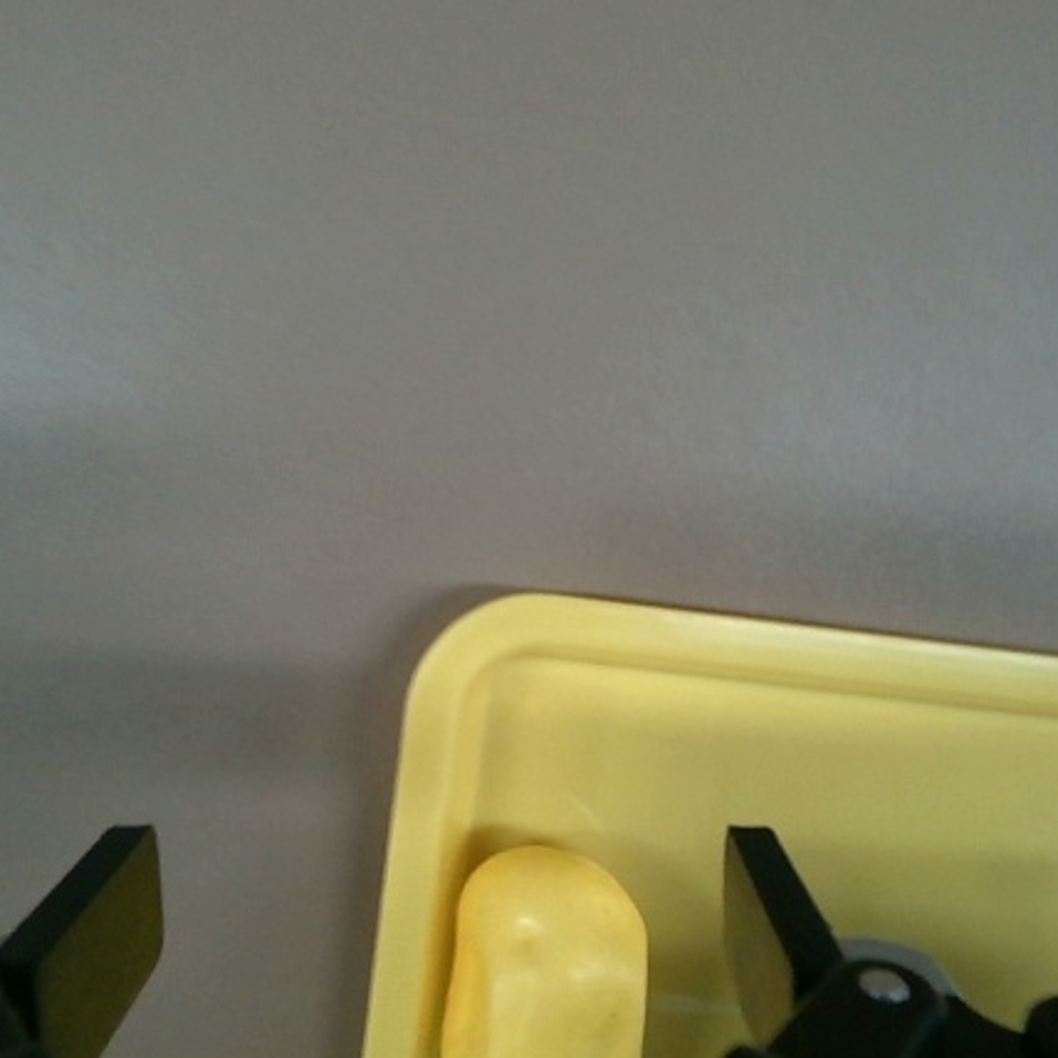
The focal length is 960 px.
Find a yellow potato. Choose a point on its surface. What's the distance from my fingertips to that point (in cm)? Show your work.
Where the fingertips would meet: at (444, 889), depth ≈ 16.4 cm
Yellow potato: at (542, 1022), depth ≈ 26.2 cm
Ahead = object depth - fingertip depth = 26.2 - 16.4 = 9.8 cm
Right of the fingertips ≈ 2.1 cm
Down from the fingertips ≈ 7.4 cm
Straight-line distance = sqrt(ahead^2 + right^2 + down^2) = sqrt(9.8^2 + 2.1^2 + 7.4^2) = 12.5 cm
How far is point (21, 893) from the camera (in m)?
0.30
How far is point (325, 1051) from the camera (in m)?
0.31
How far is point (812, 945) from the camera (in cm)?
11.6
